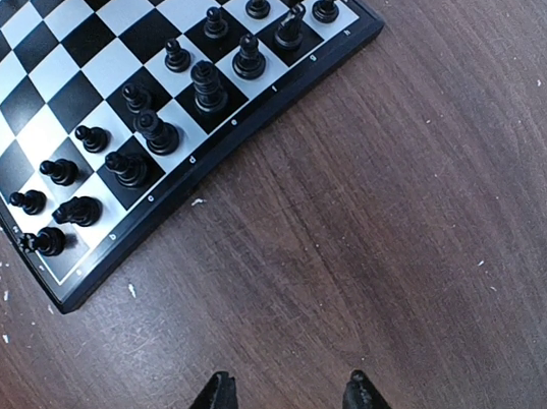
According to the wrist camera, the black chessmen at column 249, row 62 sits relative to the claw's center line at 8.5 cm up.
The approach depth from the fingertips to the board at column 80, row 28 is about 15.4 cm.
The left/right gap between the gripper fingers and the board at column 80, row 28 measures 14.0 cm to the left.
